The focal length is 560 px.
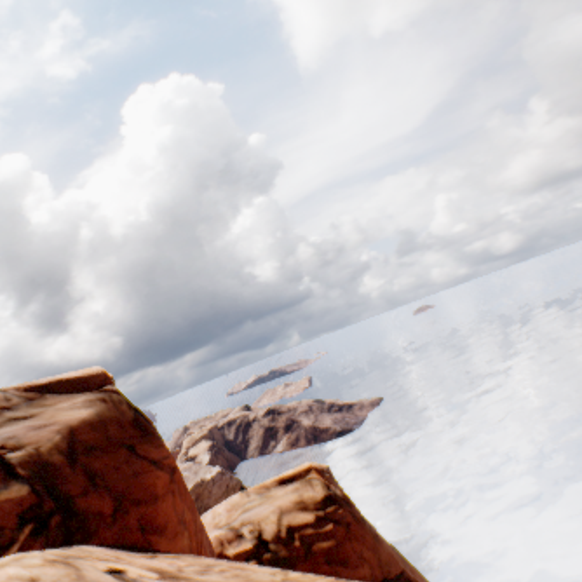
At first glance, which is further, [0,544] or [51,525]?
[51,525]

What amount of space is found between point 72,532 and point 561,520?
2428 inches

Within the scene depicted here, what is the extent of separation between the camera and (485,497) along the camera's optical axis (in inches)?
2852

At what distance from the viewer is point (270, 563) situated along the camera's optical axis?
25.6 m

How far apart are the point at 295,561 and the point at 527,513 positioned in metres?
47.2

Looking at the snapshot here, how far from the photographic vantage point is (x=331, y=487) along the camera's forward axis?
1262 inches

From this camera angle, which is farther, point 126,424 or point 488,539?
point 488,539

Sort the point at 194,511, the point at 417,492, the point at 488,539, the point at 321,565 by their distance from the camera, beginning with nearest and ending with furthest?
the point at 194,511 < the point at 321,565 < the point at 488,539 < the point at 417,492

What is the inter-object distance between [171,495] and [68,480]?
103 inches

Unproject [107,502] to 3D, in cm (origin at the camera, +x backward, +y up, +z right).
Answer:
(-1107, -407, -367)

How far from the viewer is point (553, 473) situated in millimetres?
72512

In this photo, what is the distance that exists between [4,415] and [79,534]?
3.92 meters

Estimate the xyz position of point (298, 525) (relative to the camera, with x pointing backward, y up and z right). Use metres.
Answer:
(-28.17, -10.87, 0.03)

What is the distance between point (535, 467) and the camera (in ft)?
248

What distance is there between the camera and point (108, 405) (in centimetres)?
1432

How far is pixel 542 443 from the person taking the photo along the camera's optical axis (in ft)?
271

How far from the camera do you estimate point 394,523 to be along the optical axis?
74.2 metres

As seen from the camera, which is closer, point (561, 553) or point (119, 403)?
point (119, 403)

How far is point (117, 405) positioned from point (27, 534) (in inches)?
218

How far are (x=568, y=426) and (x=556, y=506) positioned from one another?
78.2 feet

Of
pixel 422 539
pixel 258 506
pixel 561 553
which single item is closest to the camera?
pixel 258 506

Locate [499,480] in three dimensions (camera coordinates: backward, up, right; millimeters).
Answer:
(-75834, -22606, 24572)

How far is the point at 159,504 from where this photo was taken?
12346 millimetres
